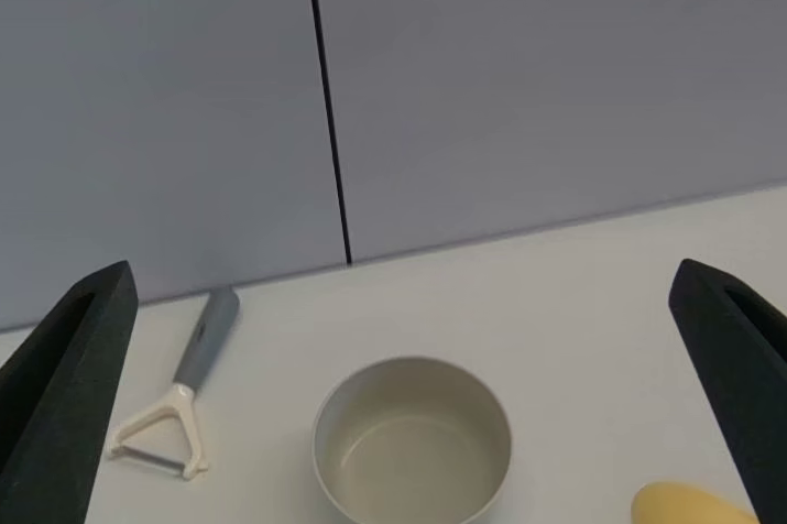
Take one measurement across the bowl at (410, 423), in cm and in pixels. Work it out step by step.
True size ≈ 11.5 cm
Edge pixels: (314, 457), (510, 457)
Size in the image = 510 - 314 = 196 px
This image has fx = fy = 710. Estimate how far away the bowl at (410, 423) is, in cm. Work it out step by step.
Depth = focal length · true size / size in the image = 710 · 11.5 / 196 = 41.7 cm
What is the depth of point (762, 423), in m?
0.094
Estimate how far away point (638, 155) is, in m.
0.520
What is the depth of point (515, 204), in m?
0.540
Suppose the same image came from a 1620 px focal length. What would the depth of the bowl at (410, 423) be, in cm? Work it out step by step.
Depth = focal length · true size / size in the image = 1620 · 11.5 / 196 = 95.1 cm
